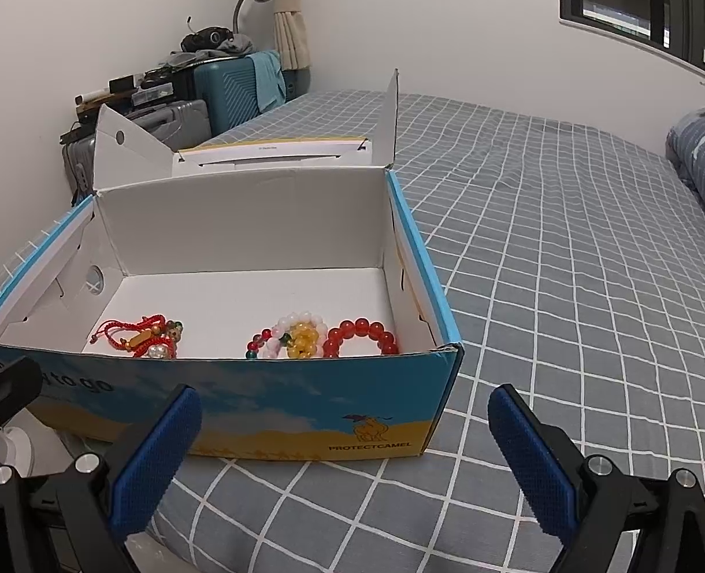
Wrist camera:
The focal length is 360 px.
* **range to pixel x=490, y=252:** 17.3 in
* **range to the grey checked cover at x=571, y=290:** 14.6 in
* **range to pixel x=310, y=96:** 48.4 in
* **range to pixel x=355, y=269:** 15.7 in
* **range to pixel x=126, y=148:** 15.1 in
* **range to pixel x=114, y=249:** 14.3 in
